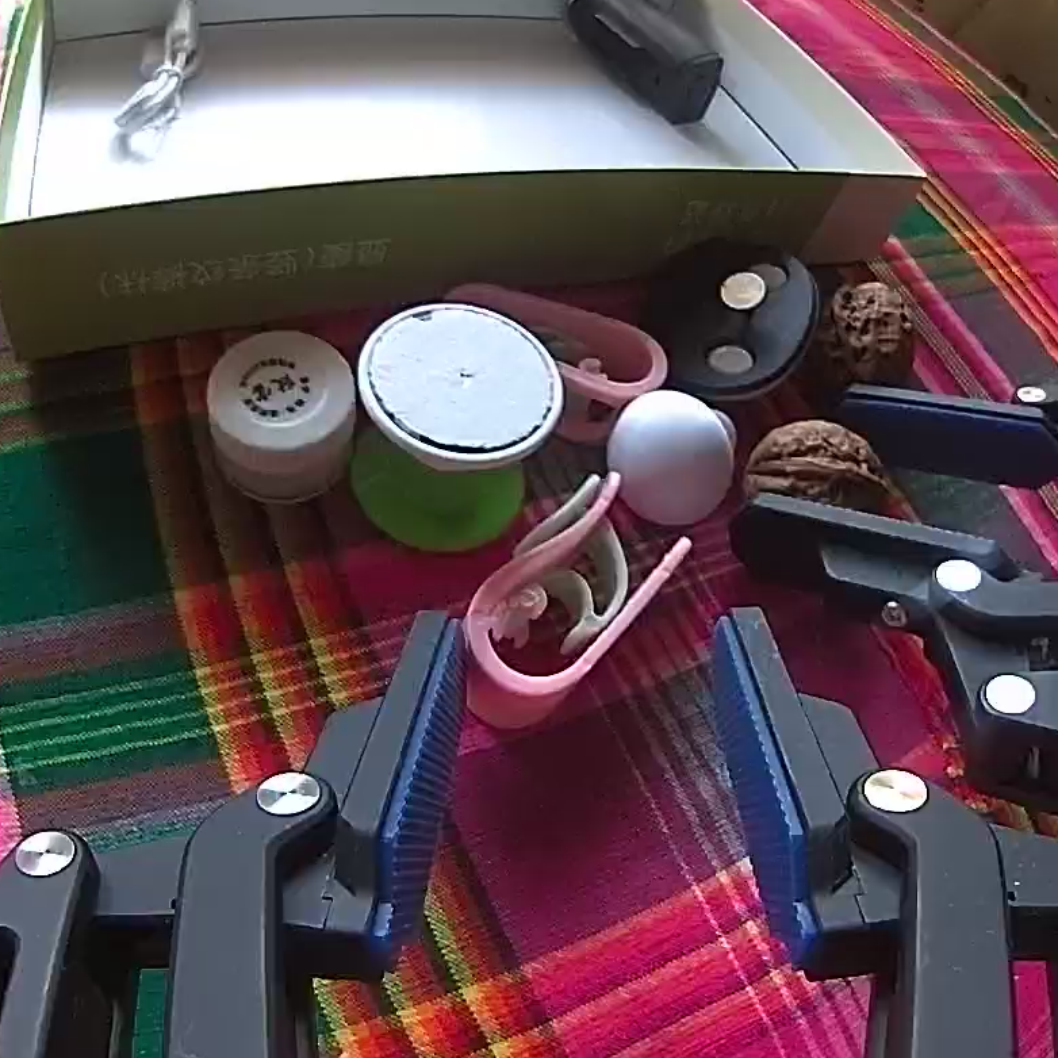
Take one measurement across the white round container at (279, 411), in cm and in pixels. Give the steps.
True size ≈ 3.1 cm
Opposite edges: (273, 332), (292, 503)
Apparent size = √((292 − 273)² + (503 − 332)²) = 172 px
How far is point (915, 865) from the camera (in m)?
0.07
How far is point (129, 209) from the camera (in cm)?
12.6
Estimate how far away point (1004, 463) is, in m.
0.17
